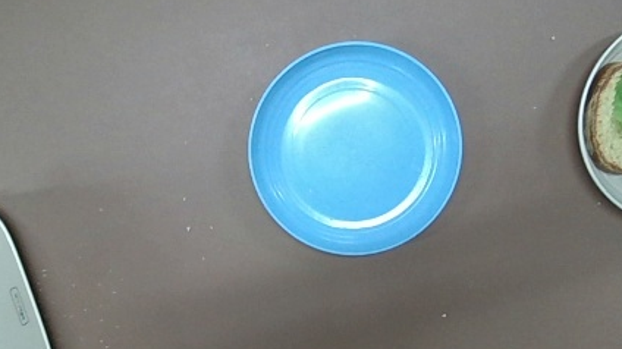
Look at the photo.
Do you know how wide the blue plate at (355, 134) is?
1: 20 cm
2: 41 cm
1
